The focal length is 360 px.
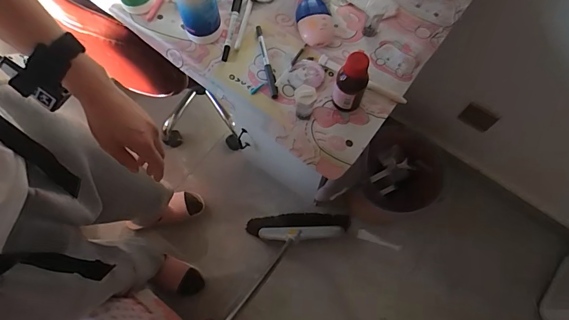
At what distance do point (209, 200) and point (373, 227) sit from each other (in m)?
0.572

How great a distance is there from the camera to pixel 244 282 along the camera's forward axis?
3.870 feet

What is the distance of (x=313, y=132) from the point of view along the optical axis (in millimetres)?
545

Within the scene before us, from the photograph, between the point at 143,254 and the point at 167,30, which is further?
the point at 143,254

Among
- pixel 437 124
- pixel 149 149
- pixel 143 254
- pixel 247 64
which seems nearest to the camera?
pixel 149 149

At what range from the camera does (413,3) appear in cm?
62.9

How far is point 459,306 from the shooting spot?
1166 millimetres

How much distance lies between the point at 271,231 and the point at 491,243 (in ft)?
2.388

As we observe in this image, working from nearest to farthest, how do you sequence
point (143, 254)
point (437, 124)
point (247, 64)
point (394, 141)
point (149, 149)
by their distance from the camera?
point (149, 149), point (247, 64), point (143, 254), point (394, 141), point (437, 124)

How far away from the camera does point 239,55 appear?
58.9 centimetres

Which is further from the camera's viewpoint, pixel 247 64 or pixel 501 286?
pixel 501 286

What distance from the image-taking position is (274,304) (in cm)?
117.3

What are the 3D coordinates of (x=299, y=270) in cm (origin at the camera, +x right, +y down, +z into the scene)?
(4.9, 36.8, 121.1)

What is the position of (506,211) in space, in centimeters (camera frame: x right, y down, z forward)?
(73.6, 17.0, 121.1)

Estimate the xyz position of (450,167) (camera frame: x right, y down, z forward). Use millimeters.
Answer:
(557, 25, 1221)

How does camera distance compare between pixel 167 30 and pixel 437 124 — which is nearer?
pixel 167 30

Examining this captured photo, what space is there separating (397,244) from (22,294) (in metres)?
1.050

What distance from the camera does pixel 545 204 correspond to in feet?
3.836

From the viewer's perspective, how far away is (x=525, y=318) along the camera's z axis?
3.743ft

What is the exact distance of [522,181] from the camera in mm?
1176

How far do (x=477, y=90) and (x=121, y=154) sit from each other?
1033 millimetres

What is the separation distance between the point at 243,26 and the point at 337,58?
168 millimetres

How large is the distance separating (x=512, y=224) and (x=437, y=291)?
1.109 ft
